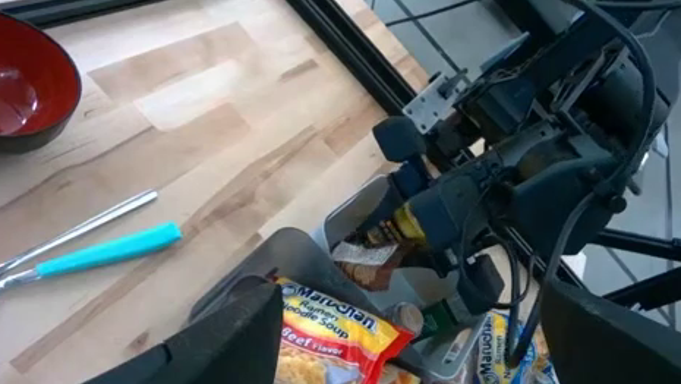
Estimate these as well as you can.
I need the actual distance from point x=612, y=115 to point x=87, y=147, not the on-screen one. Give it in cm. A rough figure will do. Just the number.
44
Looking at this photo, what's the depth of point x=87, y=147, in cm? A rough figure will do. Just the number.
43
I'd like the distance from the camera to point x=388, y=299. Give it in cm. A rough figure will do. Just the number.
53
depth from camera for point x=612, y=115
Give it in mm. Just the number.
345
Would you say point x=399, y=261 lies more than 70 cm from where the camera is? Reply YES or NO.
NO.
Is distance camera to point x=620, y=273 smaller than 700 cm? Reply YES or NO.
YES.
